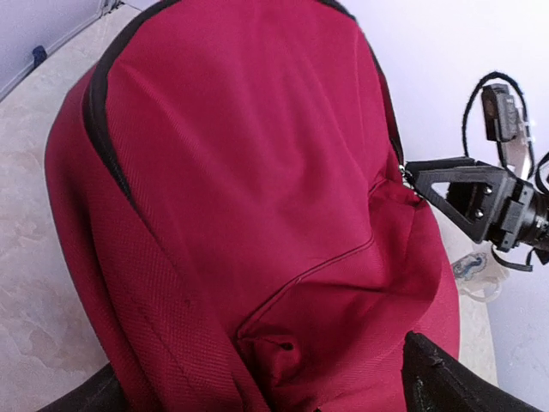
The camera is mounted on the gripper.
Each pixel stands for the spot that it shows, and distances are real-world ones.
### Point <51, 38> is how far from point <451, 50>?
Roughly 77.4 cm

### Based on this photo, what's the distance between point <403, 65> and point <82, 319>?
Roughly 69.5 cm

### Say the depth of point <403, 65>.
Roughly 56.6 cm

